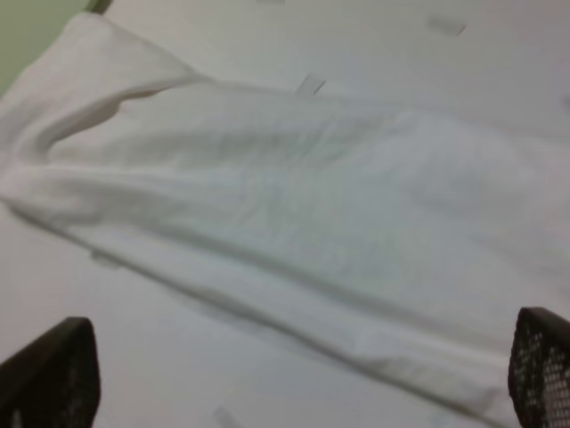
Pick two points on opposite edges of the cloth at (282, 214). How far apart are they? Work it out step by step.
Physical size ~ 19.3 cm
Edges: (242, 315), (328, 99)
Size in pixels = sqrt((328 - 242)**2 + (315 - 99)**2) = 232 px
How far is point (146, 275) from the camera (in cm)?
43.2
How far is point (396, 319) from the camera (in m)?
0.374
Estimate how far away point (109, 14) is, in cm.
54.6
